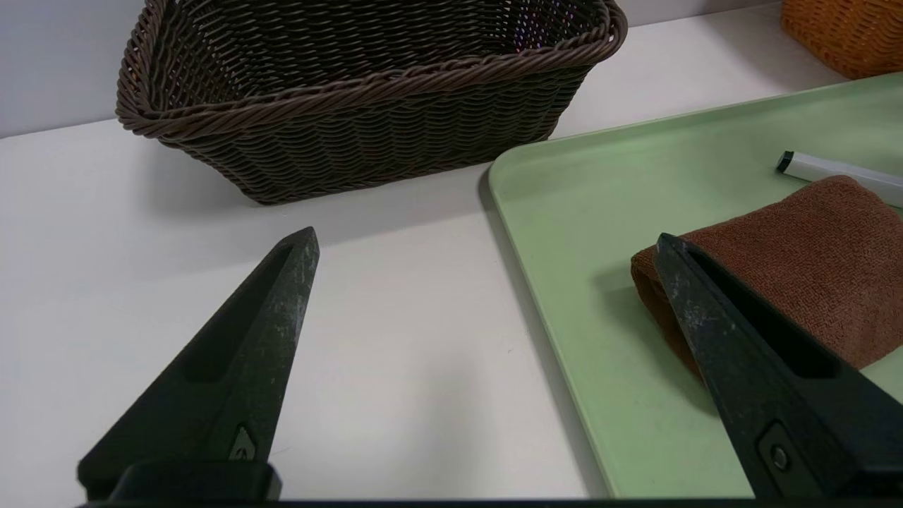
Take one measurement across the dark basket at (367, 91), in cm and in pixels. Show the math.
True size ≈ 27.1 cm
Edges: (116, 102), (570, 102)
Size in pixels = 570 − 116 = 454 px
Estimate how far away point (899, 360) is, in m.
0.229
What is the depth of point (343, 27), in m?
0.387
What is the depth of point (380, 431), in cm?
22.9
